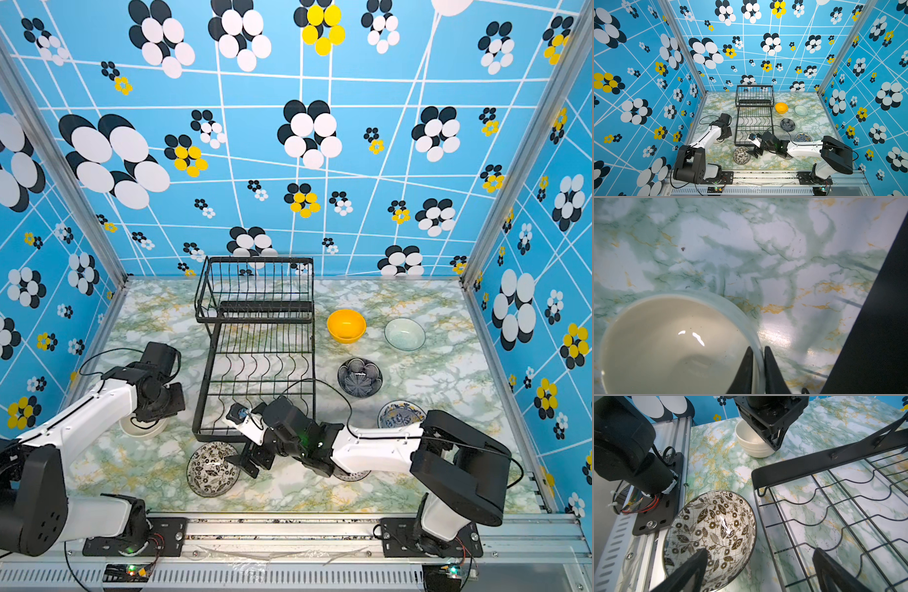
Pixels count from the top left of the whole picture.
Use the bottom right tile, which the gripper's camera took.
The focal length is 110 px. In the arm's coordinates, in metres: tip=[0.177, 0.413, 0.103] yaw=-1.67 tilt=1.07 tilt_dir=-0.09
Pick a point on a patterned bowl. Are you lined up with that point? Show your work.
Patterned bowl: at (713, 531)
Spot straight below the gripper: (758, 562)
Offset right in the image ≈ -0.078 m
Offset up in the image ≈ 0.041 m
Image right, in the arm's axes = (cos(yaw), sin(yaw)) = (cos(-1.67), sin(-1.67)) = (-0.099, -0.995)
Image up, in the arm's axes = (-sin(yaw), cos(yaw)) = (0.995, -0.099)
Move = offset right × image right + offset up × image up = -0.078 × (-0.099, -0.995) + 0.041 × (0.995, -0.099) = (0.049, 0.074) m
New position = tip + move = (0.177, 0.413) + (0.049, 0.074) = (0.226, 0.487) m
Distance to move = √(0.049² + 0.074²) = 0.089 m
Lined up (within 0.02 m)? 0.089 ≥ 0.02, so no
